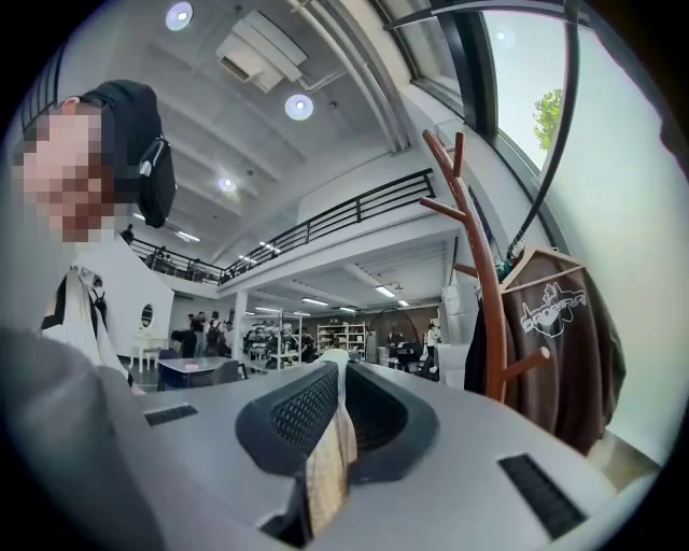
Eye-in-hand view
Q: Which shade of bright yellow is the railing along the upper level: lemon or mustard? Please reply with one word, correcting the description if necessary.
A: Black
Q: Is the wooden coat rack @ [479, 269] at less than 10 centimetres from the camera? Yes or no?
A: no
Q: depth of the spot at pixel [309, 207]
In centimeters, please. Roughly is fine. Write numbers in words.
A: three hundred eighty-six centimetres
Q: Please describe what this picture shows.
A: The picture shows a fisheye view of a spacious indoor workspace with a grey table, a dark gripper holding a pale piece of material, a coat stand with hanging garments, and several people in the background beneath a railed upper level.
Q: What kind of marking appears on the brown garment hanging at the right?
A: A white outlined graphic with lettering
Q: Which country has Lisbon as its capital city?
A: Portugal
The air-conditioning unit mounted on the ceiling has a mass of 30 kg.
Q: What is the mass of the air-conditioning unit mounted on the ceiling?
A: 30 kg
